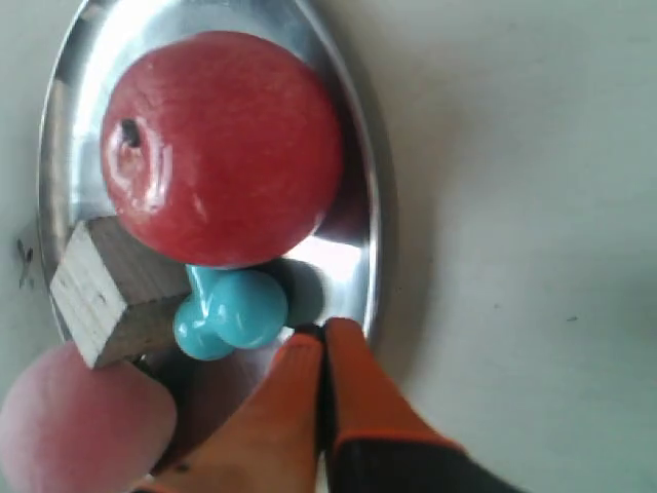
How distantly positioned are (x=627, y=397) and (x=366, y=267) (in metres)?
0.087

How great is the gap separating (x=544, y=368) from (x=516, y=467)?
3.6 cm

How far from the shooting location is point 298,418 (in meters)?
0.076

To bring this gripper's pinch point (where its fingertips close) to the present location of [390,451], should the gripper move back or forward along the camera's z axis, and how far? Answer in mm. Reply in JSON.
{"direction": "back", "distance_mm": 53}

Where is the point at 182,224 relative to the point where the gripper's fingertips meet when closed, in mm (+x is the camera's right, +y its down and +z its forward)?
(-43, -32, 34)

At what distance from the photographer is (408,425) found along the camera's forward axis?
7.5 centimetres

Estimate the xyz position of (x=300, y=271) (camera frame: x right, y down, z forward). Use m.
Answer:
(-0.011, 0.019, 0.211)

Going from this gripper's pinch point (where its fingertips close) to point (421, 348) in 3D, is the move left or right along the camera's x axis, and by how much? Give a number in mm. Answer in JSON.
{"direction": "right", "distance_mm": 35}

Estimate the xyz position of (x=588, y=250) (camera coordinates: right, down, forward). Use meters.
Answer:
(0.075, 0.007, 0.146)

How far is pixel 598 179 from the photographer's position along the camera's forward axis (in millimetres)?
143

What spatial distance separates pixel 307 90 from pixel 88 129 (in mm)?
211

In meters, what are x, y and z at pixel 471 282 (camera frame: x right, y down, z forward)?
(0.048, 0.019, 0.169)

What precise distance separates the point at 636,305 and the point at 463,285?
0.164ft

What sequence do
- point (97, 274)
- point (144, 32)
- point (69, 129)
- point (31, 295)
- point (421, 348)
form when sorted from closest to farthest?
point (421, 348) < point (97, 274) < point (144, 32) < point (69, 129) < point (31, 295)

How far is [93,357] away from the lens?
0.238 meters

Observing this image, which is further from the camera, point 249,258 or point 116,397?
point 116,397

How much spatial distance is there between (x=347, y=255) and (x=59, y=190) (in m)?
0.232

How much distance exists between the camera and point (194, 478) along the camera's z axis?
0.197 ft

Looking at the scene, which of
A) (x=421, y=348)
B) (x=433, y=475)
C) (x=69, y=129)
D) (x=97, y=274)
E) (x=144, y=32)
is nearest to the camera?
(x=433, y=475)

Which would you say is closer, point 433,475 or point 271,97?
point 433,475

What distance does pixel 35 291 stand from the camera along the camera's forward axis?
413mm

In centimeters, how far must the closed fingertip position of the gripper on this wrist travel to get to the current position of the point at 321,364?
2.5

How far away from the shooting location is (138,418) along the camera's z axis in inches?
9.46

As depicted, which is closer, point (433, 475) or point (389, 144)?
point (433, 475)

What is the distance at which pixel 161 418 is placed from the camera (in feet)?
0.833

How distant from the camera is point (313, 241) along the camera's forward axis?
0.669 ft

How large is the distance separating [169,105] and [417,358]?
120 millimetres
